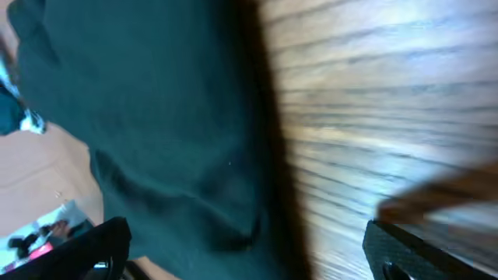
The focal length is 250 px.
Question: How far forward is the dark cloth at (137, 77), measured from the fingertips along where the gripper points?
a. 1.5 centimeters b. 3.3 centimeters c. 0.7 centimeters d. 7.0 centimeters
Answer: d

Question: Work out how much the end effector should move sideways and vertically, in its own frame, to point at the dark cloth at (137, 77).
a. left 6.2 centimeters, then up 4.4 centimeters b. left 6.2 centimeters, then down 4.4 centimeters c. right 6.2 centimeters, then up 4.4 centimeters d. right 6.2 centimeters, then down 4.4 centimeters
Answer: a

